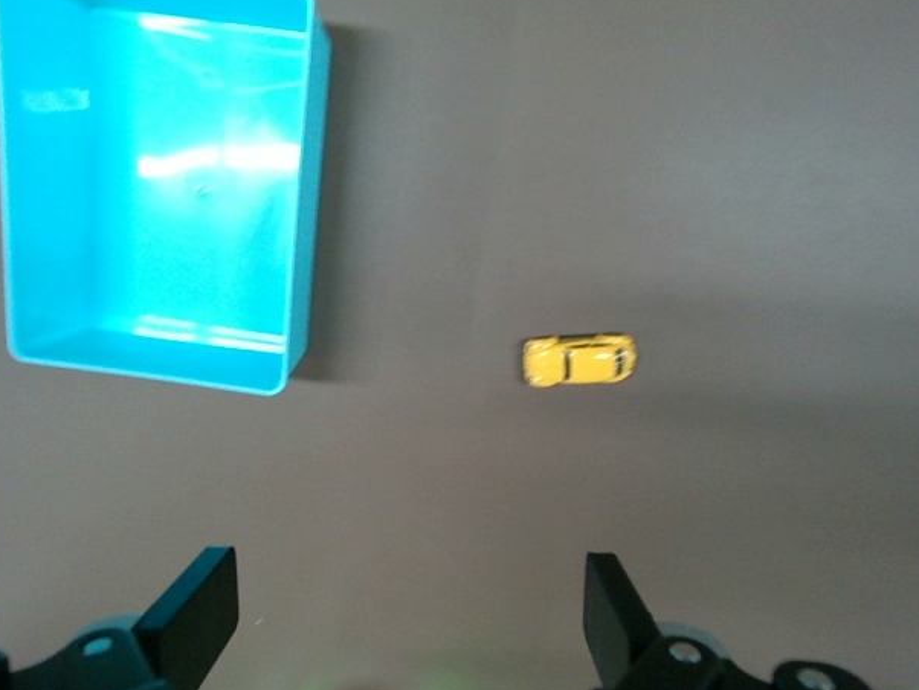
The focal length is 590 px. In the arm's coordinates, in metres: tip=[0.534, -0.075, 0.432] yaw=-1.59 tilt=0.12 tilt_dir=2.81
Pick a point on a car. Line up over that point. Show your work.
Car: pixel (605, 356)
Spot straight below the gripper: (454, 338)
Gap right in the picture ≈ 0.144 m
Gap up in the picture ≈ -0.014 m
Picture right, in the arm's axes = (cos(yaw), sin(yaw)) = (cos(-1.59), sin(-1.59)) = (-0.019, -1.000)
Picture up, in the arm's axes = (-sin(yaw), cos(yaw)) = (1.000, -0.019)
Move = gap right × picture right + gap up × picture up = 0.144 × (-0.019, -1.000) + (-0.014) × (1.000, -0.019) = (-0.017, -0.144) m
New position = tip + move = (0.534, -0.075) + (-0.017, -0.144) = (0.517, -0.219) m
Length of the move = √((-0.017)² + (-0.144)²) = 0.145 m
Lined up to begin with (within 0.02 m)? 0.145 ≥ 0.02, so no
